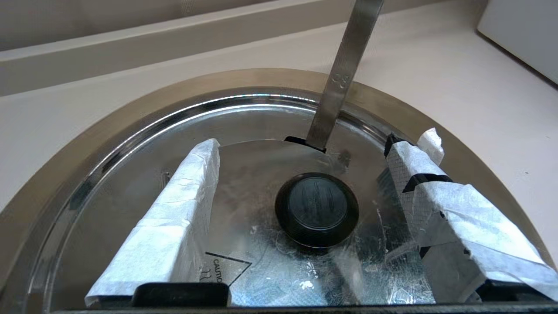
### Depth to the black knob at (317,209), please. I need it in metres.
0.149

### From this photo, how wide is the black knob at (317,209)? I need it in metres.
0.044

